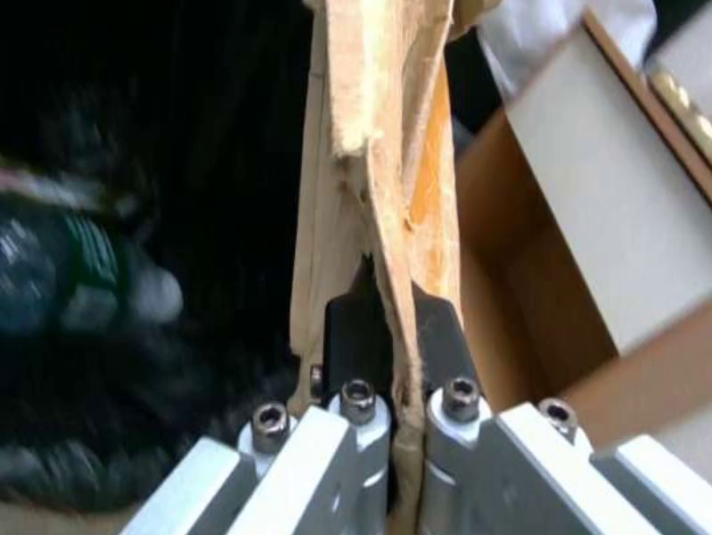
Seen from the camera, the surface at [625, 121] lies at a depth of 24 in.
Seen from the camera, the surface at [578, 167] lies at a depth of 25 in.
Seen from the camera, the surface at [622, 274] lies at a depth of 23 in.
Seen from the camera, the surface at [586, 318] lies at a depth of 35 in.
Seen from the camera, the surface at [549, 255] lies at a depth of 39 in.
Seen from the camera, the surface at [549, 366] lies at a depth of 37 in.
